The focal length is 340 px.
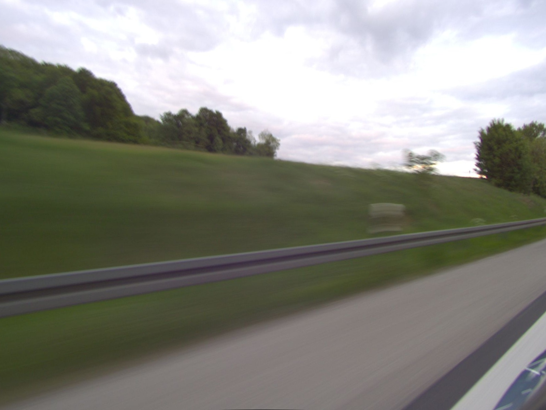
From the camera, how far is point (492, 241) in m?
11.1

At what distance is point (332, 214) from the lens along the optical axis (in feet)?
37.2

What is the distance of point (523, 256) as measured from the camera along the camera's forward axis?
9.50 meters

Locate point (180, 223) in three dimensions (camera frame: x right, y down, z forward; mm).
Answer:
(-2101, 394, 7583)

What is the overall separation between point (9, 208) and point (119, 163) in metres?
2.99

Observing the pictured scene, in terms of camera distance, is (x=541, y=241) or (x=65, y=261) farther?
(x=541, y=241)

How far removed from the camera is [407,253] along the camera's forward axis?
8153 millimetres

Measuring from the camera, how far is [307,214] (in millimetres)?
10598

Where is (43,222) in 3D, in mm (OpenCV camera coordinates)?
(-4026, 298, 5844)

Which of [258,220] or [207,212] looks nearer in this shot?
[207,212]

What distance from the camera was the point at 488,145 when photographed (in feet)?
132

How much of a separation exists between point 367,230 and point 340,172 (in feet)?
22.5

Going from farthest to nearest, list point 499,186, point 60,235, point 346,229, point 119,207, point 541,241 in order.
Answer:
point 499,186, point 541,241, point 346,229, point 119,207, point 60,235

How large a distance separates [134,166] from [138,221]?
2.78 meters

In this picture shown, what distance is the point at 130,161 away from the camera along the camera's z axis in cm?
937

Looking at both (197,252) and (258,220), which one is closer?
(197,252)

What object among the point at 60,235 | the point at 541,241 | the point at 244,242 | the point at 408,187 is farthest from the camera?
the point at 408,187

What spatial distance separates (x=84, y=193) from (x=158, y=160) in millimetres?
3586

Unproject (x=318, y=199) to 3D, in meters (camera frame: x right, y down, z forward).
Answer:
(1.63, -0.18, 12.21)

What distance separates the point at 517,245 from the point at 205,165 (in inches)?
420

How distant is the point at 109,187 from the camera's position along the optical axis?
7.44 meters

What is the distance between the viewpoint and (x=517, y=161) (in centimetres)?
3957

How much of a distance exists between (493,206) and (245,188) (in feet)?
74.3
